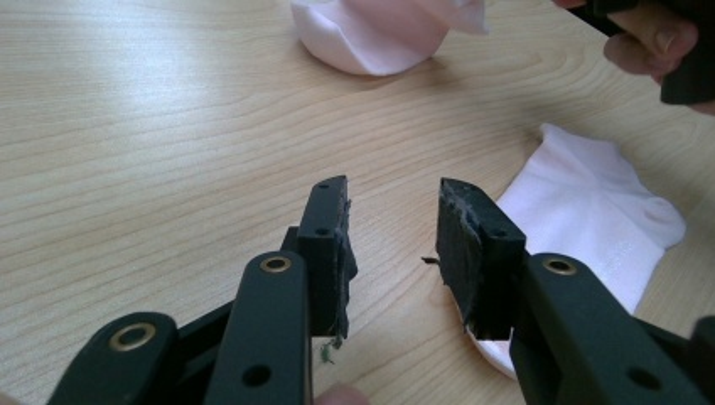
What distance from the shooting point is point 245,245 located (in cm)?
13.0

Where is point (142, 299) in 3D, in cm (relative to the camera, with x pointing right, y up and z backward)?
(-6.5, -2.9, -10.9)

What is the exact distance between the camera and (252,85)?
18.9 cm

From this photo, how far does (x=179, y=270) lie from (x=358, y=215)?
71 millimetres

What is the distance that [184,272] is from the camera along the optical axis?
118mm

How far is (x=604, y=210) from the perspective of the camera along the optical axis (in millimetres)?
201

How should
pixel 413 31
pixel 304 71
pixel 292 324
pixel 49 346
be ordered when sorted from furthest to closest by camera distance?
pixel 413 31
pixel 304 71
pixel 49 346
pixel 292 324

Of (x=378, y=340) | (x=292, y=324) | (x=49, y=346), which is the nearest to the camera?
(x=292, y=324)

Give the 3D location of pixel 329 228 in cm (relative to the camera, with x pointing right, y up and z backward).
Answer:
(-0.6, -0.6, -7.8)

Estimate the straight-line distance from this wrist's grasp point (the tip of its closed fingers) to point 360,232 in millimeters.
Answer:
37

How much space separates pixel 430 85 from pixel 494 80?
0.222 feet

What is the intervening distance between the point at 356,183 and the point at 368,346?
0.073m

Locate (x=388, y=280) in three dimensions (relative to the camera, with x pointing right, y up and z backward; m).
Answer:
(0.012, -0.030, -0.139)

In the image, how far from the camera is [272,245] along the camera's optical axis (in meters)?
0.133

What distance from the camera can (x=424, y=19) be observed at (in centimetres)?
23.0

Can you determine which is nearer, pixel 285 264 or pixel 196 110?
pixel 285 264

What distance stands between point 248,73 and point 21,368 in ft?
0.505

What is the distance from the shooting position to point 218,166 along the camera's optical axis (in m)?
0.149

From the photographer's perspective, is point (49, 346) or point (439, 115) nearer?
point (49, 346)

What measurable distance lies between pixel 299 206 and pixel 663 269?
19.3 centimetres

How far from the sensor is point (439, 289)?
14.3cm

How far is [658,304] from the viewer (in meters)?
0.173

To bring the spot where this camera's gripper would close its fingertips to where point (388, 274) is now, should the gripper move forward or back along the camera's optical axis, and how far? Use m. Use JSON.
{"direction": "forward", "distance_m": 0.027}

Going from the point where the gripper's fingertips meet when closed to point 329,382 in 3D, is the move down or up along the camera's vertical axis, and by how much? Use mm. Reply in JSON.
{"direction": "down", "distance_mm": 47}

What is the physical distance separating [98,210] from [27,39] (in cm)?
10.5

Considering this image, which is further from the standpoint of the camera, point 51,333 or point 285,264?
point 51,333

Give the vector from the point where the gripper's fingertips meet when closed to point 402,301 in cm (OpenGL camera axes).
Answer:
(0.7, -2.9, -2.1)
